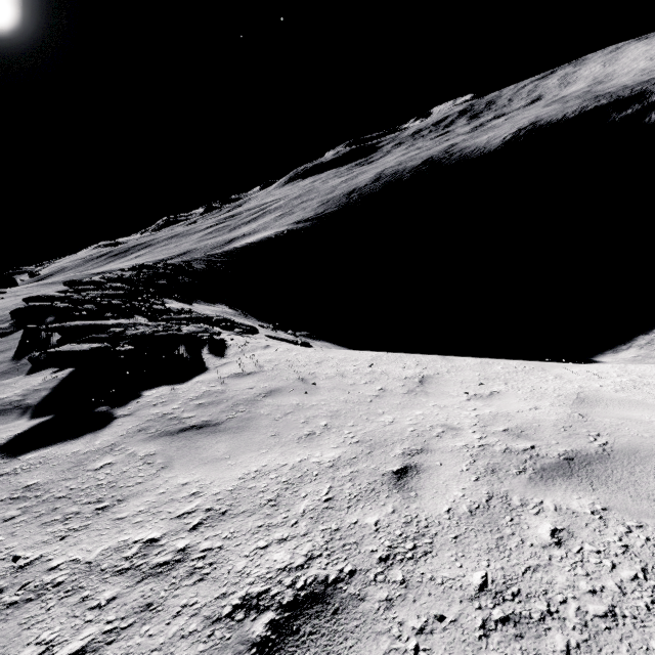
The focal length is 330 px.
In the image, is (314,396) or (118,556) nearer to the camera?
(118,556)

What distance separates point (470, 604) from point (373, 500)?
0.99 metres

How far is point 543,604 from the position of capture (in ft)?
4.97

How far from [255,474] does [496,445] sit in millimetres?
2344

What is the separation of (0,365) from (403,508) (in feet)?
38.7

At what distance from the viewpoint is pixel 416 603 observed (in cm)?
160

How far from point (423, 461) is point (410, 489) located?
19.8 inches

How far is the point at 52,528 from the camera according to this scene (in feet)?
8.59

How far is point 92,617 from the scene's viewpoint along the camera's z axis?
1730mm

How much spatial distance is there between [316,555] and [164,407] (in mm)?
3808

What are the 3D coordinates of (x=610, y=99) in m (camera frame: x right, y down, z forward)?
(52.49, -42.24, 60.75)

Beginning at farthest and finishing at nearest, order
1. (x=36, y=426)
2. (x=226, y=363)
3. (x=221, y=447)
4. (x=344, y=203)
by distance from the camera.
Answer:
(x=344, y=203) > (x=226, y=363) > (x=36, y=426) > (x=221, y=447)

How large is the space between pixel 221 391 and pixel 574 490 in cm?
473

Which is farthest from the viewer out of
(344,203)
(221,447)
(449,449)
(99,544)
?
(344,203)

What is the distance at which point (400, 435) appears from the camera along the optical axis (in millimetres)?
3682

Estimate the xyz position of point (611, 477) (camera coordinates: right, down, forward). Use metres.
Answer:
(2.11, 1.11, 2.43)

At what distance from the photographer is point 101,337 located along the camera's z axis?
300 inches

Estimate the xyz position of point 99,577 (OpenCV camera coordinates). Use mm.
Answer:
(-1401, 1540, 2016)

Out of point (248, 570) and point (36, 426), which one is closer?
point (248, 570)

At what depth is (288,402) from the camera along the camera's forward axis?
494 cm

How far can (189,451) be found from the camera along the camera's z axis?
376 centimetres

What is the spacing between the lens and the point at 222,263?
43188mm
